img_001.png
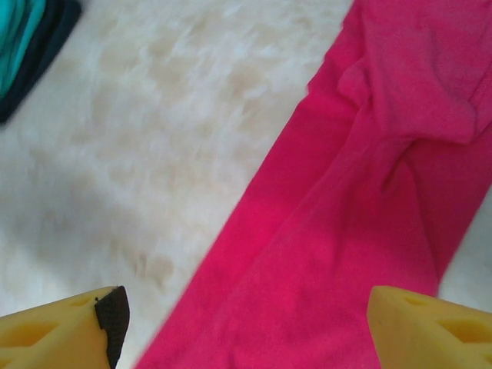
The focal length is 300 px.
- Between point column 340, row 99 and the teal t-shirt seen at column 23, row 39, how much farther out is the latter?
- 11.4 centimeters.
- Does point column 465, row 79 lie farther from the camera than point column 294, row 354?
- Yes.
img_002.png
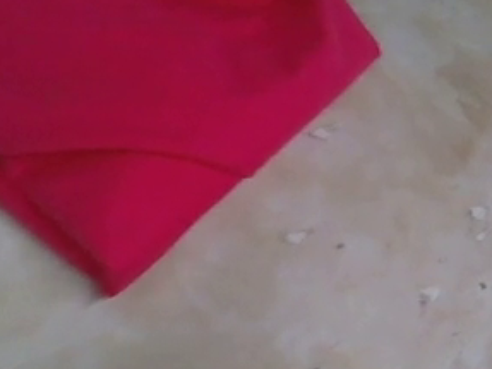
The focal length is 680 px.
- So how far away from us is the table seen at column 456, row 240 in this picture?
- 26.0 centimeters.
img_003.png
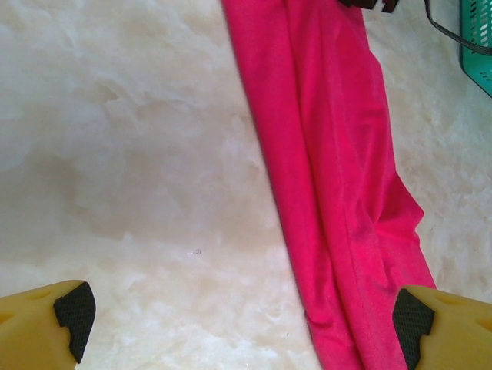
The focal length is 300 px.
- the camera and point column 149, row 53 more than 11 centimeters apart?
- Yes.
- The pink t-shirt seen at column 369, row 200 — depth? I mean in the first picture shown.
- 23.4 centimeters.
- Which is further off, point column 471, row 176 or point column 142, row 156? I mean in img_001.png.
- Point column 142, row 156.
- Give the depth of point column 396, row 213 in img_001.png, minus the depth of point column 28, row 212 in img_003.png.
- 8.4 centimeters.
